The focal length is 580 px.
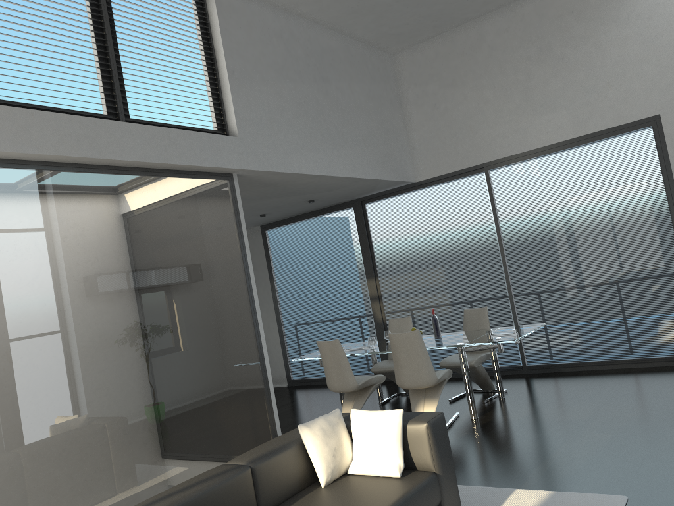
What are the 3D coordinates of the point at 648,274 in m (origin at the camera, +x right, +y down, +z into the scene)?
(3.43, 0.24, 6.43)

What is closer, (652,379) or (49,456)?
(49,456)

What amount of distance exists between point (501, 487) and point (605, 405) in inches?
77.9

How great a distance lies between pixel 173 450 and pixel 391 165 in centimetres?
454

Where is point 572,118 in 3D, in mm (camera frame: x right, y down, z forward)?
(2742, -1557, 6783)

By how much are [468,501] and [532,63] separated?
5.29 meters

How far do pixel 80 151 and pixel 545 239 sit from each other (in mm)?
5276

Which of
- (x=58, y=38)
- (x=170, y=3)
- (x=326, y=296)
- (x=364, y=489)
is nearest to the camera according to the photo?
(x=364, y=489)

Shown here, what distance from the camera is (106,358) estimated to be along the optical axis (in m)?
4.09

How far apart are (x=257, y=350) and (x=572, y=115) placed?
451 centimetres

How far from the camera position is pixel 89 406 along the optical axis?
12.9 feet

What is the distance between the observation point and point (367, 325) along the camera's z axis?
863cm

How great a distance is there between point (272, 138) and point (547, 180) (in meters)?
3.41

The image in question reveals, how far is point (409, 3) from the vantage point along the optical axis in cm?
662

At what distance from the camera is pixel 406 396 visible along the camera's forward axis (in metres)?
7.20

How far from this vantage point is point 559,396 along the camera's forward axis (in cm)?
593

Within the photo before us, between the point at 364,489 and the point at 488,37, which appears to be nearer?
the point at 364,489

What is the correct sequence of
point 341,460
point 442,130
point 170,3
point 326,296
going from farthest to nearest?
point 326,296, point 442,130, point 170,3, point 341,460

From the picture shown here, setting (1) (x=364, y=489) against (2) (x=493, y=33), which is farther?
(2) (x=493, y=33)

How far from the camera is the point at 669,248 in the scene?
20.7 ft

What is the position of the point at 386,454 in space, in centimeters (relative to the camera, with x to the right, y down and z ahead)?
(28, 116, 336)

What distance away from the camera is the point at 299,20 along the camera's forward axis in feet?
21.1

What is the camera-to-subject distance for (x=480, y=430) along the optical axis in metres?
5.25
